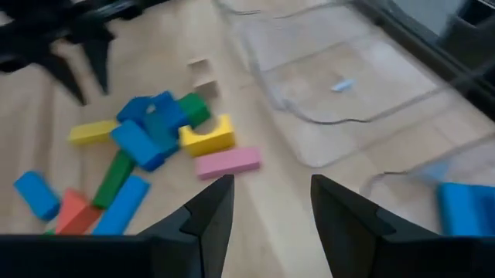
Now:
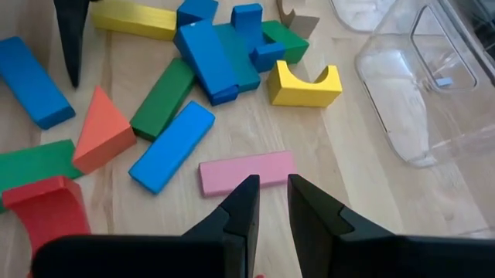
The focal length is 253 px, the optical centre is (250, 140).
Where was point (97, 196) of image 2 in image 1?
hidden
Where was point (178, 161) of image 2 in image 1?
[123, 218]
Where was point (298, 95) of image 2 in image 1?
[203, 145]
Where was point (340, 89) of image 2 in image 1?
[230, 130]
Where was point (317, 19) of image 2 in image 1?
[213, 83]
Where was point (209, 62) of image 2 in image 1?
[136, 145]
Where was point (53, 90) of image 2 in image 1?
[48, 196]
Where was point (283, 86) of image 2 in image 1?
[186, 144]
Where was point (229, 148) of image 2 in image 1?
[162, 199]
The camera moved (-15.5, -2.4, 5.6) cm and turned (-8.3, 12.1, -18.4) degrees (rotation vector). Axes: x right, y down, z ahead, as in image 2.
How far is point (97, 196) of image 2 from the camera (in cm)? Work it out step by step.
In image 1: hidden, so can't triangulate
Estimated depth ≈ 17.8 cm
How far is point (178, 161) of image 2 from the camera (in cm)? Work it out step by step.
In image 1: (123, 218)
Lens distortion: small
Corrected for the turn = (123, 218) rotated by (8.3, -12.1, 18.4) degrees = (36, 130)
Parallax in x = 36 - 178 = -142 px
Pixels from centre = 36 - 250 = -214 px
Depth = (focal length · move right - pixels from centre · move ahead) / parallax = (253 · (-15.5) - (-214) · 5.6) / (-142) = (-3921.5 - (-1198.4)) / (-142) = -2723.1 / (-142) = 19.2 cm
